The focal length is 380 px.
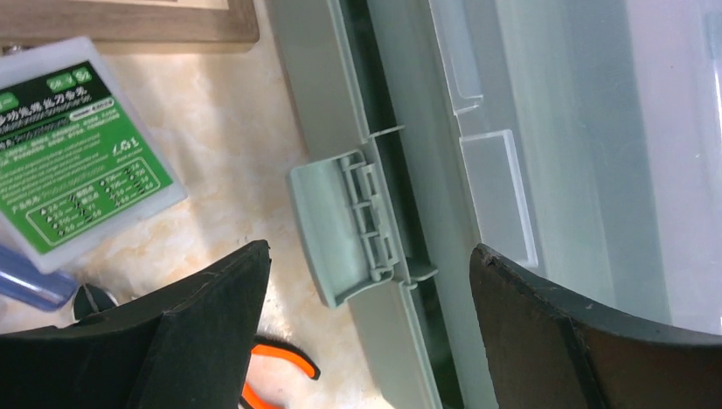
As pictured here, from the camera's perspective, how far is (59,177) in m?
0.20

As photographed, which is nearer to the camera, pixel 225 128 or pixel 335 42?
pixel 335 42

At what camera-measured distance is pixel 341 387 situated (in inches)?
13.65

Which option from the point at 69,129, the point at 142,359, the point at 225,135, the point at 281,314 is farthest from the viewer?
the point at 281,314

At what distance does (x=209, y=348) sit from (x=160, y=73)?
24.0cm

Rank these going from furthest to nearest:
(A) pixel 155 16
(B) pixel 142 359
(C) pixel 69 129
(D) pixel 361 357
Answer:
(D) pixel 361 357, (A) pixel 155 16, (C) pixel 69 129, (B) pixel 142 359

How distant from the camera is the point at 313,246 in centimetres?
22.8

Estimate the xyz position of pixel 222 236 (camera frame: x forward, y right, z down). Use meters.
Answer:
(0.290, -0.106, 0.024)

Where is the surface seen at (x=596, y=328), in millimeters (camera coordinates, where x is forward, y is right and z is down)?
(70, 44, 23)

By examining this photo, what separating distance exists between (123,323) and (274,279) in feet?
0.81

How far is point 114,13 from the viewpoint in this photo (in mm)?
233

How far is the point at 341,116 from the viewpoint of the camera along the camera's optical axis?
0.25 meters

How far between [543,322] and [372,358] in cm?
28.2

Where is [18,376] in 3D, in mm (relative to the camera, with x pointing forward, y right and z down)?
(48, -43, 22)

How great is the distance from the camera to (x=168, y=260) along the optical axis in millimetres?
269

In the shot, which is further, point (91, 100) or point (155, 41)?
point (155, 41)

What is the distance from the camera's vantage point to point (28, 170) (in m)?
0.20

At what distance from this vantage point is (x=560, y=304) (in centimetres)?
8.6

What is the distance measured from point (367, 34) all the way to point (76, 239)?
0.21 metres

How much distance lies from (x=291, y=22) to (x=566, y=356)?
28.0 cm

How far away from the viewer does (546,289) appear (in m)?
0.10

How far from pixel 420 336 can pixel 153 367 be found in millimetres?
203

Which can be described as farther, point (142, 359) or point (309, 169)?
point (309, 169)
